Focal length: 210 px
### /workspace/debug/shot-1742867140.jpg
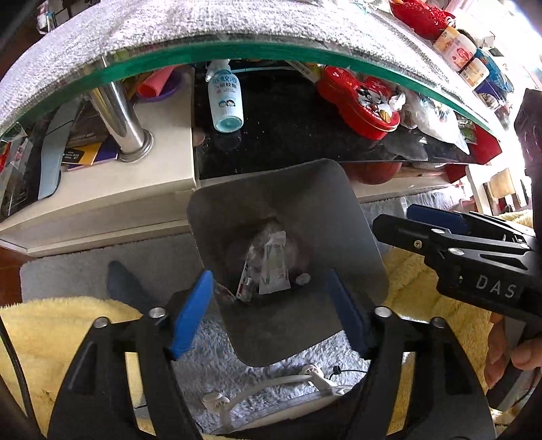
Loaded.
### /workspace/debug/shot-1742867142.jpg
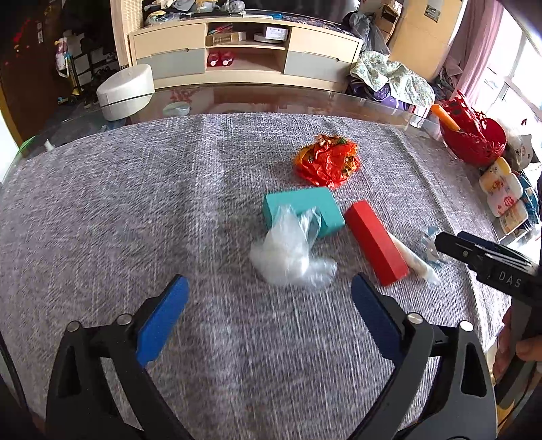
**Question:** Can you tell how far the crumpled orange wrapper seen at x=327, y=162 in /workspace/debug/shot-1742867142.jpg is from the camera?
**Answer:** 18.9 centimetres.

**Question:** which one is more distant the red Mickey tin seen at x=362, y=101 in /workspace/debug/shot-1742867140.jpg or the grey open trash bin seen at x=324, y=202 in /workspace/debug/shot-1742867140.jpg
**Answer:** The red Mickey tin.

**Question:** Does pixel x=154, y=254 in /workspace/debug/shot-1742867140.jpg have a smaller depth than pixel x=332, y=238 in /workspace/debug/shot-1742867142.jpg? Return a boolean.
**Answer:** False

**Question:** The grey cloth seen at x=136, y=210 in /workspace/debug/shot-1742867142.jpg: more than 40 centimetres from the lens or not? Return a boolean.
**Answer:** False

